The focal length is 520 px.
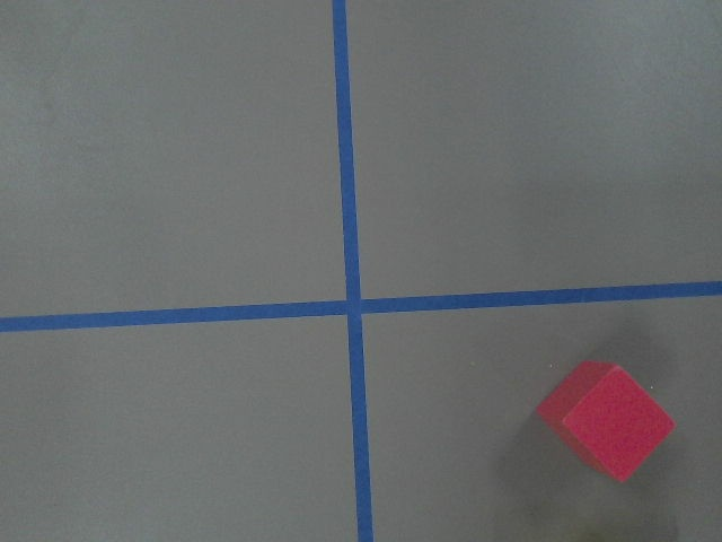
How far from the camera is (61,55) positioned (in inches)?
15.14

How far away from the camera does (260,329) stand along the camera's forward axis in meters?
0.365

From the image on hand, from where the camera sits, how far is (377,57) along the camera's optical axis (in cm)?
38.3

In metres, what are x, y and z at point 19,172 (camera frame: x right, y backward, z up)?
(-0.246, -0.376, 0.073)

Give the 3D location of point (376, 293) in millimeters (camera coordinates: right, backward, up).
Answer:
(11, -367, -14)

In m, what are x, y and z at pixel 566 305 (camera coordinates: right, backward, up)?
(0.144, -0.366, -0.022)

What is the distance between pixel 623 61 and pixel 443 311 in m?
0.226

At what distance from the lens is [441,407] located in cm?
36.0

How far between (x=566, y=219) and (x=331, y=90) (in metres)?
0.193

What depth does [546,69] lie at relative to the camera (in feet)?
1.252

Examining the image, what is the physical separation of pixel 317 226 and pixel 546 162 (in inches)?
6.70

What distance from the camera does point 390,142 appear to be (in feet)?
1.237

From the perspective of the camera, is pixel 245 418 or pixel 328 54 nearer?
pixel 245 418

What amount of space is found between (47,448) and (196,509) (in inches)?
4.38

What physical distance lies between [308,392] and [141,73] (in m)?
0.261

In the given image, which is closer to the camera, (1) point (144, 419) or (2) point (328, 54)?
(1) point (144, 419)

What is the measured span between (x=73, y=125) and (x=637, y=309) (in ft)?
1.389

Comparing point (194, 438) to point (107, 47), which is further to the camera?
point (107, 47)

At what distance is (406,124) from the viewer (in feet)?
1.240

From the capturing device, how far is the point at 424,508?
353 millimetres

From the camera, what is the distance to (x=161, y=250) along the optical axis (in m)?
0.370
